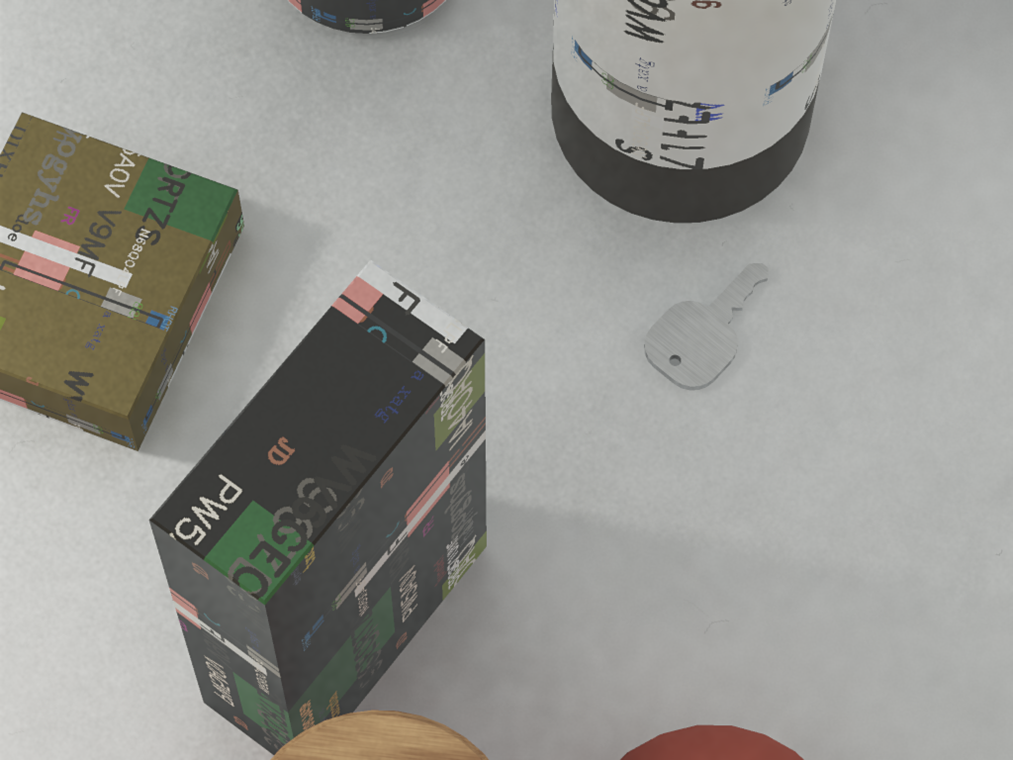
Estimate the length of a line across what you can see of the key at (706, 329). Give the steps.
True span ≈ 5.2 cm
Opposite edges: (661, 375), (768, 268)
Span in the image = √((768 − 661)² + (375 − 268)²) = 151 px
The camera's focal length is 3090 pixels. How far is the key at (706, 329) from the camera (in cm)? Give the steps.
Depth = focal length × true span / span in the image = 3090 × 5.2 / 151 = 106.4 cm
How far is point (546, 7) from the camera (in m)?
1.06
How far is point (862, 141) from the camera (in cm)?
103.8
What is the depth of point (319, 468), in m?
0.81
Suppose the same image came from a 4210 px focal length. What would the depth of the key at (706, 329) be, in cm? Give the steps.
Depth = focal length × true span / span in the image = 4210 × 5.2 / 151 = 145.0 cm
